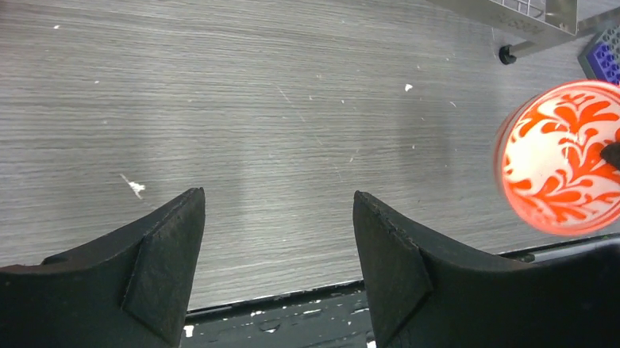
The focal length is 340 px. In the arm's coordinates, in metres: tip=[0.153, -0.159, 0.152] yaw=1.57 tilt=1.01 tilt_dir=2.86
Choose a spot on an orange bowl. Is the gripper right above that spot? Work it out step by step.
Orange bowl: pixel (557, 181)
Where the gripper would land: (210, 194)
Error right in the image: about 0.248 m
Error up in the image: about 0.008 m
Image right, in the arm's axes = (cos(yaw), sin(yaw)) = (cos(1.57), sin(1.57)) = (0.001, 1.000)
Image up, in the arm's axes = (-sin(yaw), cos(yaw)) = (-1.000, 0.001)
Move = error right * image right + error up * image up = 0.248 * (0.001, 1.000) + 0.008 * (-1.000, 0.001) = (-0.008, 0.248) m
New position = tip + move = (0.153, -0.159) + (-0.008, 0.248) = (0.145, 0.089) m
Distance to move = sqrt((-0.008)^2 + 0.248^2) = 0.248 m
Lined up (within 0.02 m)? 0.248 >= 0.02, so no
